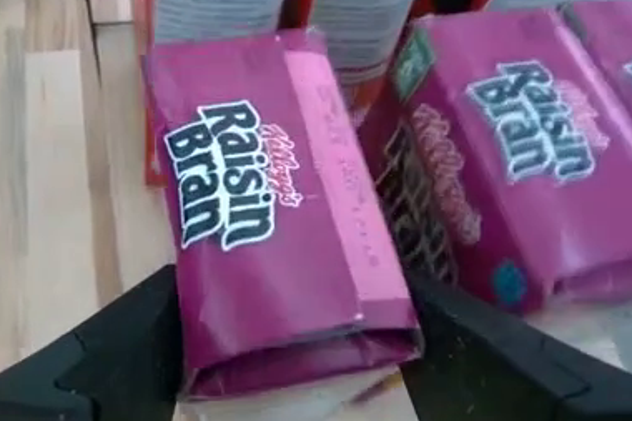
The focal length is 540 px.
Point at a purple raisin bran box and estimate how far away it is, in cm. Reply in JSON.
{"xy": [295, 302], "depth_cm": 8.3}
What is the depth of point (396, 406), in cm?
20.1
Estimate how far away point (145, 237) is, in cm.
22.2
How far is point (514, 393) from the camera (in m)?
0.07
